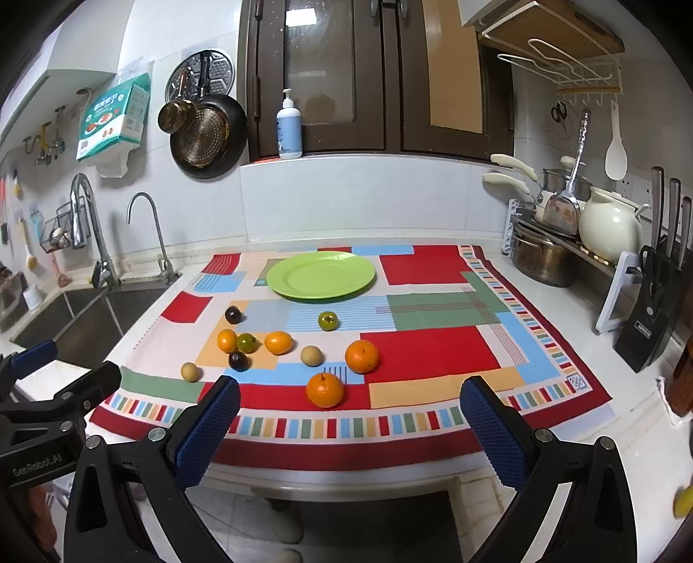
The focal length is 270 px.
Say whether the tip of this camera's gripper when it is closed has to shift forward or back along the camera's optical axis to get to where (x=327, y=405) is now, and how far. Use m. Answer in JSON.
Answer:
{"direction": "forward", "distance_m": 0.133}

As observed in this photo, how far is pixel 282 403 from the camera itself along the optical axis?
278 millimetres

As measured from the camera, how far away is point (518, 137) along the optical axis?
0.558m

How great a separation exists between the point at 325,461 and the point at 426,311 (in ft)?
0.970

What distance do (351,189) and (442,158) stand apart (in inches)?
10.17

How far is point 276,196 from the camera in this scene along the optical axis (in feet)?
1.994

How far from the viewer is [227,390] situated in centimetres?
9.3

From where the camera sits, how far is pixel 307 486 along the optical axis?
0.191 meters

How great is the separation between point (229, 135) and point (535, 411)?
749 mm

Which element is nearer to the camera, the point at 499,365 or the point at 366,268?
the point at 499,365

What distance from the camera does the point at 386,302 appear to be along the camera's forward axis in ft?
1.512

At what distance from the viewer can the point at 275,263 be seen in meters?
0.620

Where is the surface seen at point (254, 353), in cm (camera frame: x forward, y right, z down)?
(35.1, -13.4, 7.7)

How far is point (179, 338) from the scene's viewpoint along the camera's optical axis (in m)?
0.373

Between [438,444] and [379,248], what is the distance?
511 mm

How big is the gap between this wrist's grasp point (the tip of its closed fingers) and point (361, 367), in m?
0.182

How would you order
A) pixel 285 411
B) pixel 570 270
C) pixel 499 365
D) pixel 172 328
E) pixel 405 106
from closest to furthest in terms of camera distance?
pixel 285 411, pixel 499 365, pixel 172 328, pixel 570 270, pixel 405 106

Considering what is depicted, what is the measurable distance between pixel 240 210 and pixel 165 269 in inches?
10.13

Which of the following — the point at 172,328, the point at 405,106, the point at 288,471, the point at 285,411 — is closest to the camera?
the point at 288,471

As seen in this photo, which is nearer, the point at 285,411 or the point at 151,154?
the point at 285,411

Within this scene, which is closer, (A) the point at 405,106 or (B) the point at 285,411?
(B) the point at 285,411

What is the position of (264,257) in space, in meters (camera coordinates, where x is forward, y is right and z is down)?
(0.643, -0.216, -0.102)

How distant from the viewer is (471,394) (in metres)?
0.096

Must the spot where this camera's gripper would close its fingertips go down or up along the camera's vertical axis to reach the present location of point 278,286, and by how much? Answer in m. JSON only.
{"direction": "up", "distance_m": 0.059}

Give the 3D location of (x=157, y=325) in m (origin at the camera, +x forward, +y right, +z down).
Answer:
(0.385, -0.344, 0.048)

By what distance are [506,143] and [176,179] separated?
942mm

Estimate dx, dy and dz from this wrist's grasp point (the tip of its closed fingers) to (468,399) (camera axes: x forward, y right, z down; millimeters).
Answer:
(-32, 48, 6)
